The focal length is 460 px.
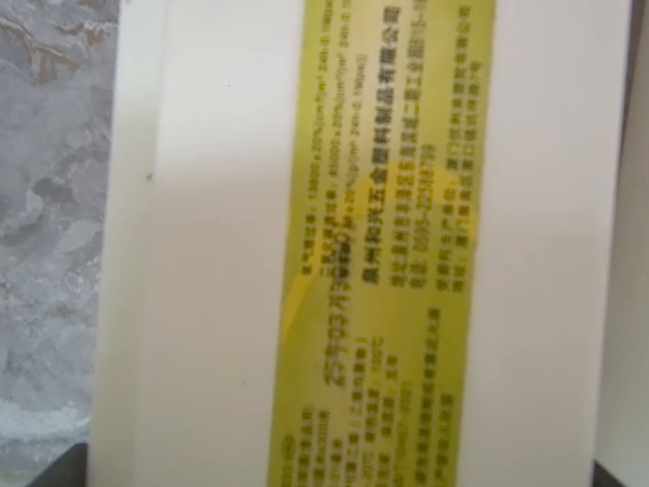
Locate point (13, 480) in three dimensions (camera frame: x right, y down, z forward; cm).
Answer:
(-11.5, 8.1, 17.4)

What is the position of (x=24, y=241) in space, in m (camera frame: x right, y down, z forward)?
(-0.111, -0.001, 0.168)

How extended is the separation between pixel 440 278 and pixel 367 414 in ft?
0.076

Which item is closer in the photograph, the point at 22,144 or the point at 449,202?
the point at 449,202

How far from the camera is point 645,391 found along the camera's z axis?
0.164 metres

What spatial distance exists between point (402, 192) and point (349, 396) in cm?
3.1

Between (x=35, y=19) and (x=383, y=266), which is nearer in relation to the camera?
(x=383, y=266)

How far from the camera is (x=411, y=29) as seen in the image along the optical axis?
0.068 m

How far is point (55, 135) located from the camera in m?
0.165

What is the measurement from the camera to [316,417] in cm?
7.4

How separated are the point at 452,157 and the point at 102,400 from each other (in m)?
0.066

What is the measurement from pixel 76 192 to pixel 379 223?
139mm

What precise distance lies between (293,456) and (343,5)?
66 millimetres

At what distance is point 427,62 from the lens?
68 mm

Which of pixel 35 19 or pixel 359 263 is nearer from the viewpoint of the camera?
pixel 359 263

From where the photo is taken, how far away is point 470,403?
73 millimetres

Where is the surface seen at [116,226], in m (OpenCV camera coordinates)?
(-0.033, -0.003, 0.072)

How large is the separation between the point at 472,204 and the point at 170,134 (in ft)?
0.156

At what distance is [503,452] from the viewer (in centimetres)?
7.4

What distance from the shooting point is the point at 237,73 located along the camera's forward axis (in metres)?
0.069

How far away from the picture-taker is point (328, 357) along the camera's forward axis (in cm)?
7.3
